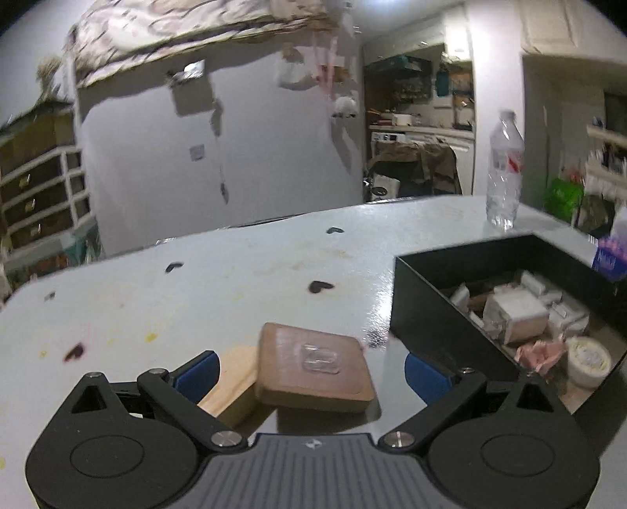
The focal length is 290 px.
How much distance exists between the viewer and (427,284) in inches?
7.12

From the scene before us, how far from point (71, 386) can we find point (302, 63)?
1.16m

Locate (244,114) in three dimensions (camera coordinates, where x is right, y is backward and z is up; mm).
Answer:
(-249, -915, 626)

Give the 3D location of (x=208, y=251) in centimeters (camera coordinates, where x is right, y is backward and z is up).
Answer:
(-15.8, -42.3, 5.2)

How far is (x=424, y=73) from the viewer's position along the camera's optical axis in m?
2.19

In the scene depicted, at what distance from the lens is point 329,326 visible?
0.26 m

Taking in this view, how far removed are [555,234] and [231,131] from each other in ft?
3.41

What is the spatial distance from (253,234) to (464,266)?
0.33m

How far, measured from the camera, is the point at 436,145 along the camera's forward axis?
1.08 meters

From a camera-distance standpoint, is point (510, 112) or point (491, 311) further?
point (510, 112)

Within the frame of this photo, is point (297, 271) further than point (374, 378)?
Yes

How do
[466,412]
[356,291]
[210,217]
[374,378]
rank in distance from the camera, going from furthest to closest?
[210,217] > [356,291] > [374,378] > [466,412]

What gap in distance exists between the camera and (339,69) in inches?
35.23

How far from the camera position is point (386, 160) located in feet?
3.54

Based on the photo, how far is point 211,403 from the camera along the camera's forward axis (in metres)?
0.16

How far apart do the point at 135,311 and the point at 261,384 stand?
22.8cm

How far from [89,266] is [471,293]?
0.60m

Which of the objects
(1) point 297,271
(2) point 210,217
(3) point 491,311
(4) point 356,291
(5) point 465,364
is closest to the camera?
(5) point 465,364

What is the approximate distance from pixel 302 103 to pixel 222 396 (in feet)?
3.57

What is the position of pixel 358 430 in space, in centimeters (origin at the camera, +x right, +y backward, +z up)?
(2.9, -16.6, -9.1)

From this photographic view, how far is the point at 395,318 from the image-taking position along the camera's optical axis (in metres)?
0.24

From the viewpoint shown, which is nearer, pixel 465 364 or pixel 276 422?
pixel 465 364

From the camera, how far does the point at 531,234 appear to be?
0.25 meters
